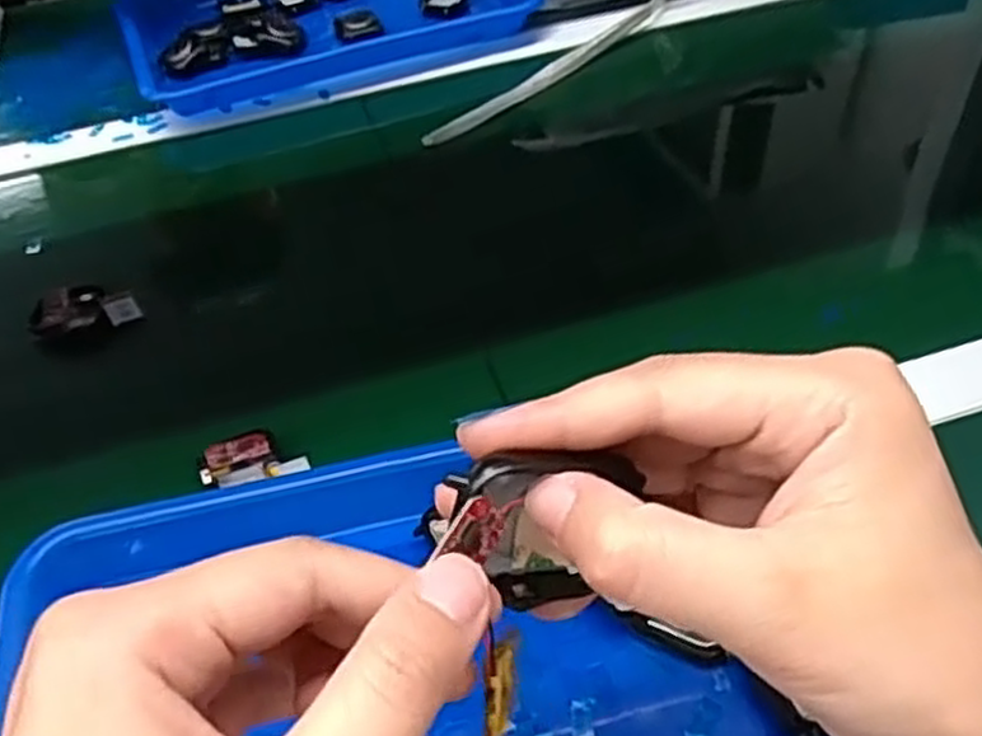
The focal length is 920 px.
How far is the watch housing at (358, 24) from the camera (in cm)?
76.3
